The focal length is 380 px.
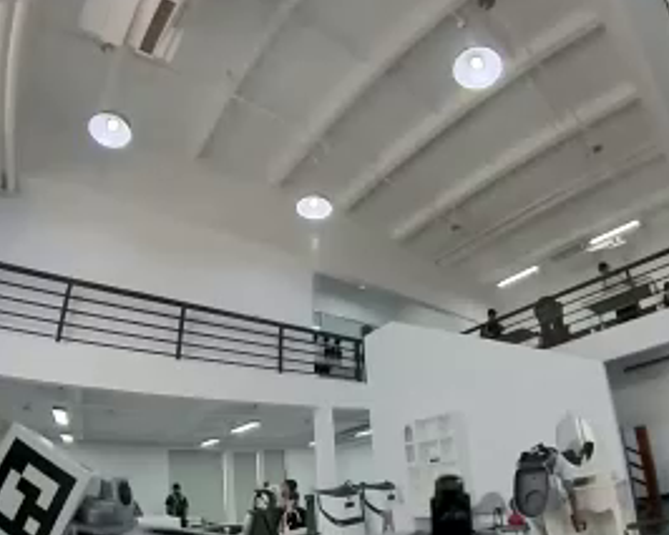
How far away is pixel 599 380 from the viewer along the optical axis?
3.298 metres

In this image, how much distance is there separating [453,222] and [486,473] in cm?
545.8

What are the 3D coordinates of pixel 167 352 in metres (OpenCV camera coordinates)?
(-2.337, 1.088, 5.239)

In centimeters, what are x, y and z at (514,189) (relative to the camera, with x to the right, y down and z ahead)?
(346.0, -168.0, 702.1)

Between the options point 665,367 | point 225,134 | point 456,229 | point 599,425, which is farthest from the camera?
point 456,229

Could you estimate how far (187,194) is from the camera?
6.643 m

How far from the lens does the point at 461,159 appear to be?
6.841 metres

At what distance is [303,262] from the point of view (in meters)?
7.232

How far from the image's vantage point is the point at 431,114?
6152 millimetres

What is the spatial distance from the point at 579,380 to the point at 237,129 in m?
6.308

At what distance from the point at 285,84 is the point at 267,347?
3987 millimetres

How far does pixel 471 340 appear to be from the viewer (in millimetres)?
4891

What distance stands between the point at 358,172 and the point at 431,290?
10.488ft

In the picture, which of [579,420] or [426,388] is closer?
[579,420]

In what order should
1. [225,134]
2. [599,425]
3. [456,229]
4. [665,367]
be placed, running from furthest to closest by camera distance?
1. [456,229]
2. [225,134]
3. [665,367]
4. [599,425]

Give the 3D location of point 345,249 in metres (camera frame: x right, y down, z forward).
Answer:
(0.220, -0.360, 7.886)

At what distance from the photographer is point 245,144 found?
6.736 m

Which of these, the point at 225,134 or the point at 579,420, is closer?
the point at 579,420

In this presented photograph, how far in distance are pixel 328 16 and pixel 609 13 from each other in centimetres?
376.6

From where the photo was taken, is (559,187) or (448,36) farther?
(559,187)

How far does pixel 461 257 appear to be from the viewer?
29.192 ft

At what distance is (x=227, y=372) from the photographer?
5.363 metres

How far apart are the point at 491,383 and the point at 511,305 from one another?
5225mm
